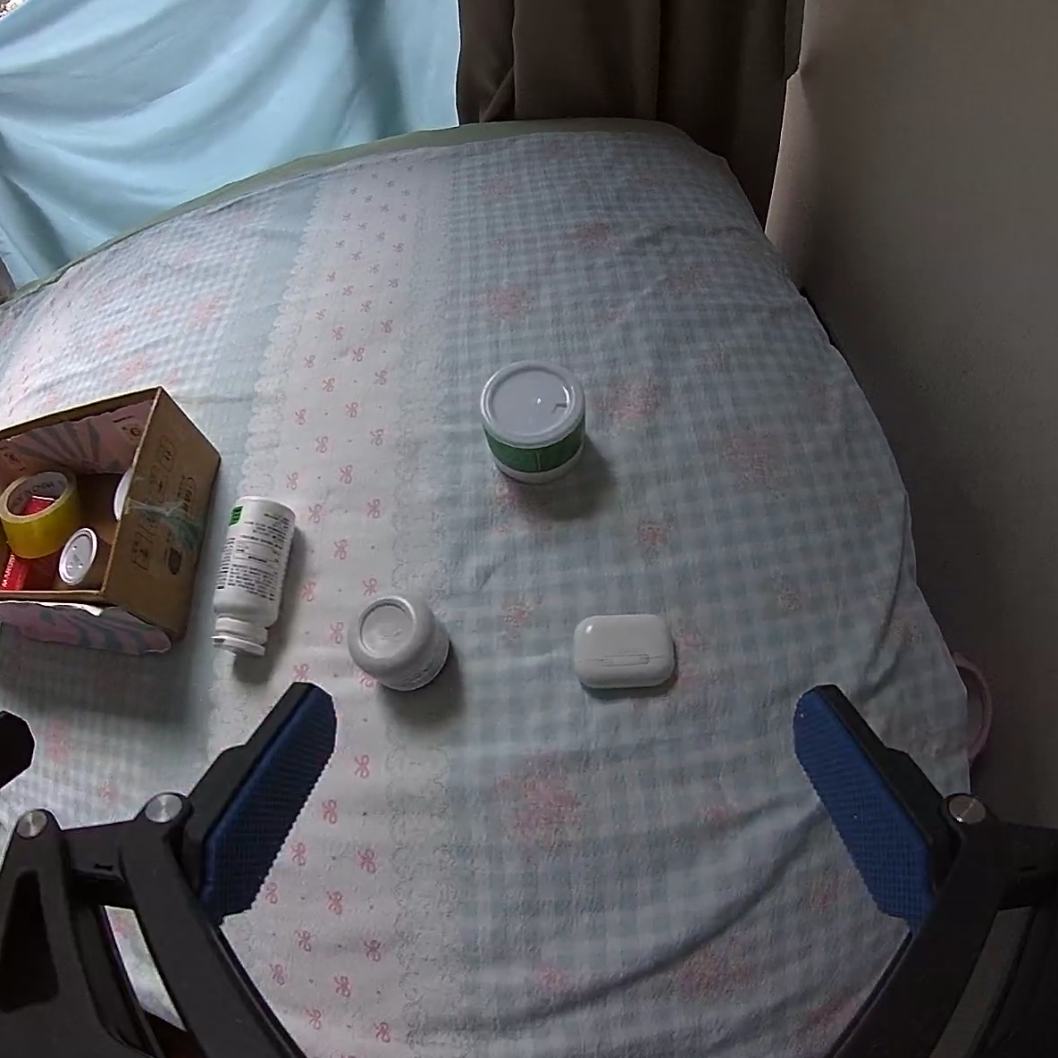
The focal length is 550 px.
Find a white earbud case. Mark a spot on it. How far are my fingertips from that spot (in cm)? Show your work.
Where the fingertips would meet: pixel (564, 687), depth ≈ 12.9 cm
White earbud case: pixel (624, 650), depth ≈ 31.3 cm
Ahead = object depth - fingertip depth = 31.3 - 12.9 = 18.4 cm
Right of the fingertips ≈ 3.6 cm
Down from the fingertips ≈ 3.0 cm
Straight-line distance = sqrt(ahead^2 + right^2 + down^2) = sqrt(18.4^2 + 3.6^2 + 3.0^2) = 19.0 cm
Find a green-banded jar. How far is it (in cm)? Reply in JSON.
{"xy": [534, 436], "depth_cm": 33.7}
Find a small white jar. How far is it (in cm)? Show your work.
Pixel: (398, 631)
Edge pixels: (365, 606), (436, 677)
Span in the image = sqrt((436 - 365)^2 + (677 - 606)^2) = 100 px
Real span ≈ 5.9 cm
Distance = focal length * real span / span in the image = 550 * 5.9 / 100 = 32.5 cm
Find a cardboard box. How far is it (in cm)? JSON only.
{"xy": [171, 497], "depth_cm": 33.7}
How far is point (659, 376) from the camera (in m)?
0.409
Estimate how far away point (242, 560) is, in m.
0.323
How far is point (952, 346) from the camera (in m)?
0.422
